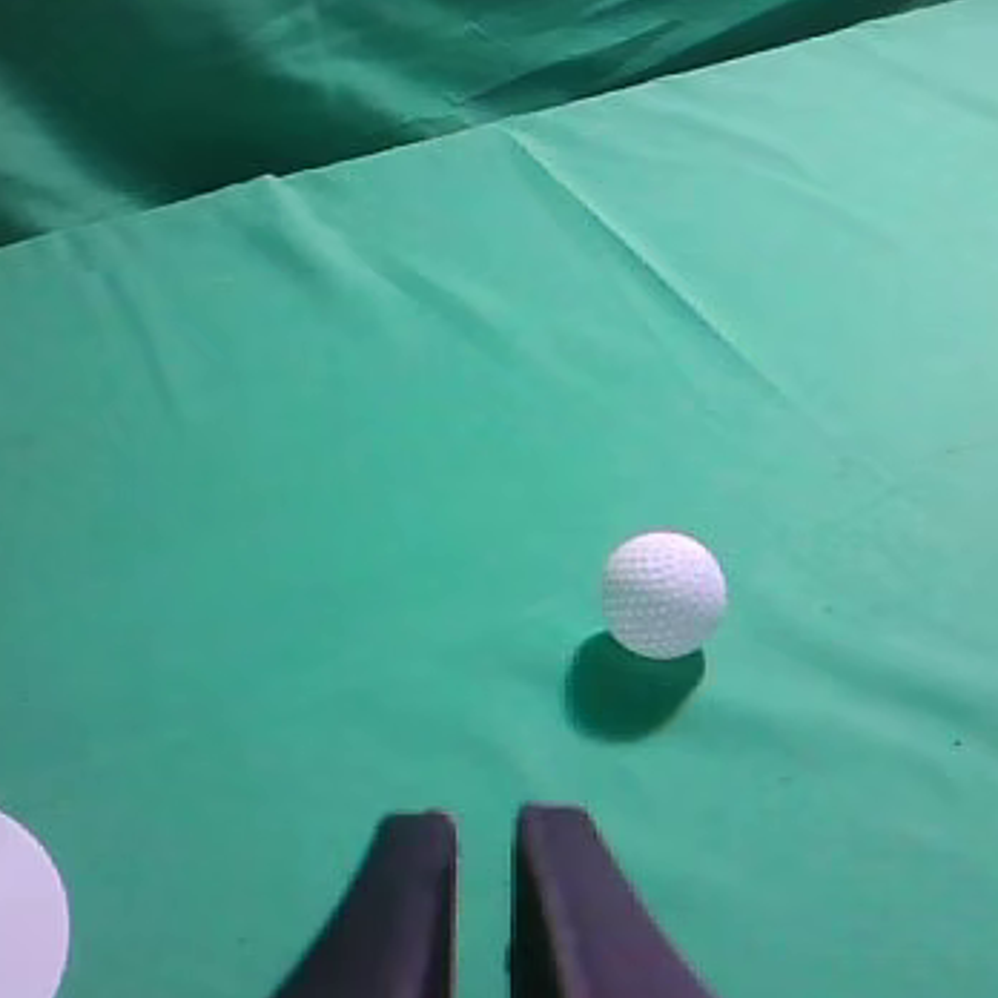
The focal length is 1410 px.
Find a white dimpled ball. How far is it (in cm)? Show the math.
Pixel: (666, 580)
Edges: (665, 531), (665, 658)
Size in pixels = 658 - 531 = 127 px
Real size ≈ 3.9 cm
Distance = focal length × real size / size in pixels = 1410 × 3.9 / 127 = 43.3 cm
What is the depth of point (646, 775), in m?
0.42
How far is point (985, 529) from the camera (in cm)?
49.0
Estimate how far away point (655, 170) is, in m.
0.71
